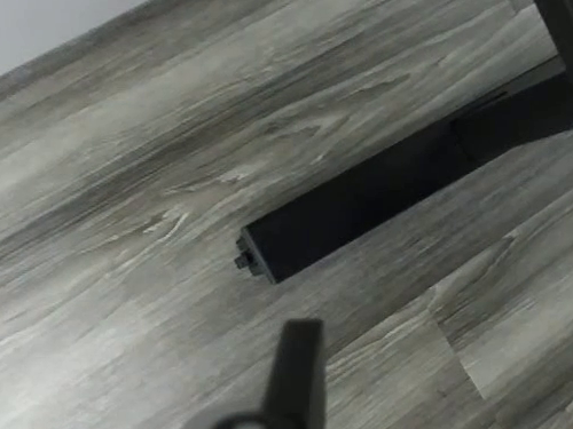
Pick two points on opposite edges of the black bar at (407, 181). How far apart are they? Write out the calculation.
Physical size: about 7.1 cm
Edges: (390, 147), (418, 201)
Size in pixels = sqrt((418 - 390)^2 + (201 - 147)^2) = 61 px
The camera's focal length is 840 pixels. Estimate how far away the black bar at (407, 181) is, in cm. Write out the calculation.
Distance = focal length * physical size / size in pixels = 840 * 7.1 / 61 = 97.8 cm
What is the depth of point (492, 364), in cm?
106.7
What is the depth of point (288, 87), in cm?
99.1
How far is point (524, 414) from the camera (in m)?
1.083
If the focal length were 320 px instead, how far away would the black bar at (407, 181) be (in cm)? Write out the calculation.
Distance = focal length * physical size / size in pixels = 320 * 7.1 / 61 = 37.2 cm
